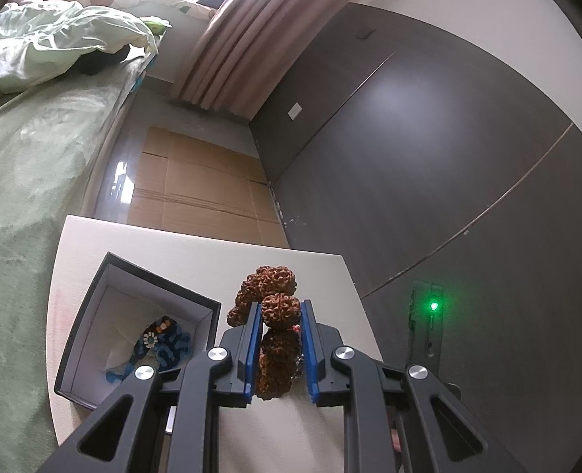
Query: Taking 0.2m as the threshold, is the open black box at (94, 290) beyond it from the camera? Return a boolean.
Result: False
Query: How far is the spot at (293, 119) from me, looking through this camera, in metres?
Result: 1.247m.
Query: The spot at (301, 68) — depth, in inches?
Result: 49.3in.
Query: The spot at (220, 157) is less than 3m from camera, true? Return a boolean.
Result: True
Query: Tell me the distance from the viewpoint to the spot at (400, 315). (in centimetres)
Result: 68.3cm.
